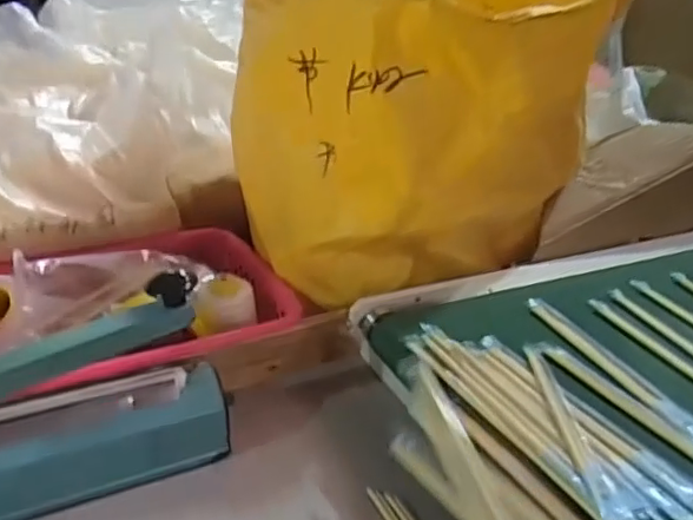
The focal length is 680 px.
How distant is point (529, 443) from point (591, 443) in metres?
0.05

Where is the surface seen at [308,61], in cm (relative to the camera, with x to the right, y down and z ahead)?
(-3.8, -19.4, 66.7)

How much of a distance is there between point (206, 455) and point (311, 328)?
18.7 centimetres

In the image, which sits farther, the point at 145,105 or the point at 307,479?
the point at 145,105

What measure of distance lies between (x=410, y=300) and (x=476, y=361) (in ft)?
0.46

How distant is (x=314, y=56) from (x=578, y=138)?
31.4cm

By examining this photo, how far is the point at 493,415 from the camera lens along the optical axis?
57.0 centimetres

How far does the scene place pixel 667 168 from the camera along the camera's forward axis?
87.5 cm

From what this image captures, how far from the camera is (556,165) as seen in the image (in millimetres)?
787

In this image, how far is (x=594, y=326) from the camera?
726mm

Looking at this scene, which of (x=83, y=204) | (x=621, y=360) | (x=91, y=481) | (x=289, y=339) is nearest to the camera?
(x=91, y=481)

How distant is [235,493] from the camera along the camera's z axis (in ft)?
2.05

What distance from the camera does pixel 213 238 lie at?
903 millimetres

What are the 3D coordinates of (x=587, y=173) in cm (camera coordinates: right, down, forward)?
(30.3, -10.8, 86.6)

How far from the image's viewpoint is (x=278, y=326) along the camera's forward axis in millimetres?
747

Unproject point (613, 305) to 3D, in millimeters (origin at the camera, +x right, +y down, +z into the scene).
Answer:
(292, 50, 755)

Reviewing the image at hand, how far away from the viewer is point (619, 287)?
790 millimetres

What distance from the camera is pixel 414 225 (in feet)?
2.42

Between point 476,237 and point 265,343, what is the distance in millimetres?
278

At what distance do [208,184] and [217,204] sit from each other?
0.03 m

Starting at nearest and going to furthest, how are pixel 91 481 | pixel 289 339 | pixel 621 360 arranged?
pixel 91 481
pixel 621 360
pixel 289 339

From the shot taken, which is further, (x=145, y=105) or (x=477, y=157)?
(x=145, y=105)

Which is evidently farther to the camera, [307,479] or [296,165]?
[296,165]
